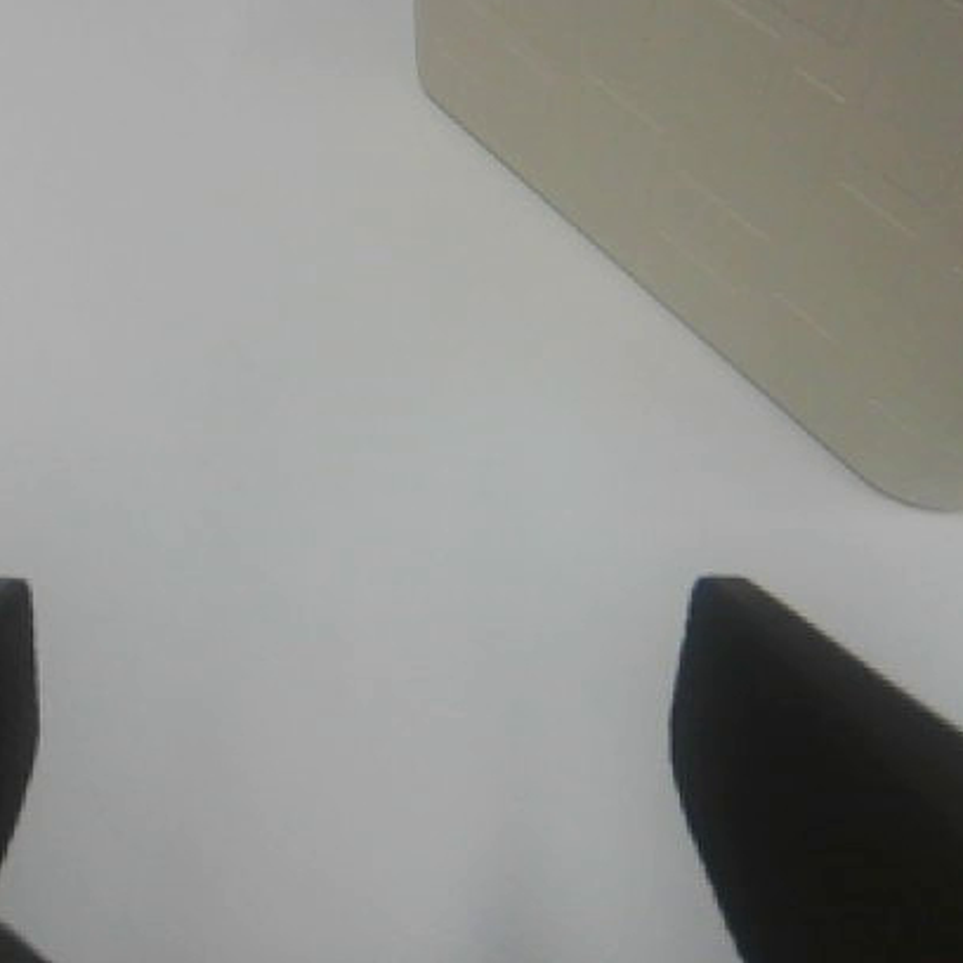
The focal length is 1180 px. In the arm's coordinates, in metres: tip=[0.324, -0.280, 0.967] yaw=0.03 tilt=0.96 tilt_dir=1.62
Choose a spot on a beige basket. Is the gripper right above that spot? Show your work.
Beige basket: pixel (732, 140)
Going straight down, the gripper lands: below the image
Offset right in the image ≈ 0.123 m
Offset up in the image ≈ 0.229 m
Image right, in the arm's axes = (cos(yaw), sin(yaw)) = (cos(0.03), sin(0.03)) = (1.000, 0.030)
Image up, in the arm's axes = (-sin(yaw), cos(yaw)) = (-0.030, 1.000)
Move = offset right * image right + offset up * image up = 0.123 * (1.000, 0.030) + 0.229 * (-0.030, 1.000) = (0.116, 0.233) m
Goal = tip + move = (0.324, -0.280) + (0.116, 0.233) = (0.440, -0.047) m
Length of the move = sqrt(0.116^2 + 0.233^2) = 0.260 m
Lined up (within 0.02 m)? 0.260 >= 0.02, so no
